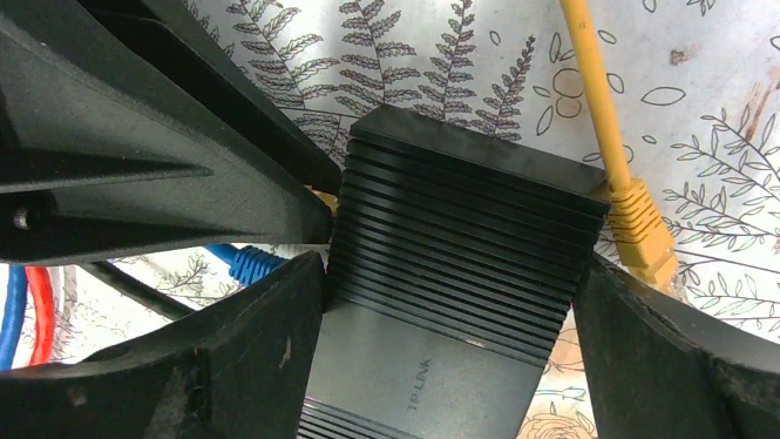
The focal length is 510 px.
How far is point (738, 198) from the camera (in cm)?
13.8
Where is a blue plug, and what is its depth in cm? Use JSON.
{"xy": [241, 261], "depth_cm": 16.1}
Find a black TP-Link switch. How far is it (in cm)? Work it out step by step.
Position in the image: (441, 264)
Endpoints: (327, 287), (557, 335)
Size in pixels = √((557 - 327)² + (335 - 287)²) = 235 px
Real size ≈ 6.4 cm
Depth = focal length × real size / size in pixels = 510 × 6.4 / 235 = 13.9 cm
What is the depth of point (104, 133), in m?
0.115
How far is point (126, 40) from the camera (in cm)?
12.0
